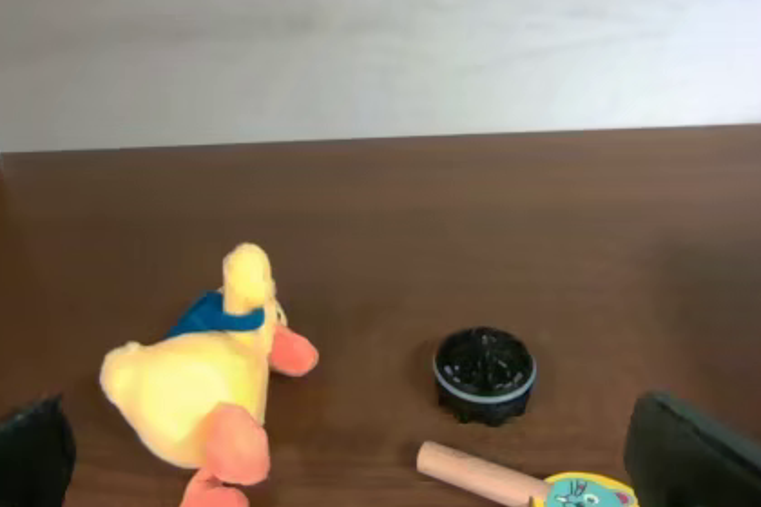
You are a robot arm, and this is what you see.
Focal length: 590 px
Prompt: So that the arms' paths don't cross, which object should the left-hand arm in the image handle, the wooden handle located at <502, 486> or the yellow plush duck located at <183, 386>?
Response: the yellow plush duck

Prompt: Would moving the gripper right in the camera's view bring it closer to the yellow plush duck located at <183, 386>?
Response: no

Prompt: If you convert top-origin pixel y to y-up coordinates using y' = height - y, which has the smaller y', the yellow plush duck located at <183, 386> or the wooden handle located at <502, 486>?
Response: the wooden handle

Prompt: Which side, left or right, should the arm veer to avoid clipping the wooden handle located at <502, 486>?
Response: left

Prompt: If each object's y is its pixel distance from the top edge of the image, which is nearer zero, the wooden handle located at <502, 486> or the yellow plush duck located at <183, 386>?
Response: the yellow plush duck

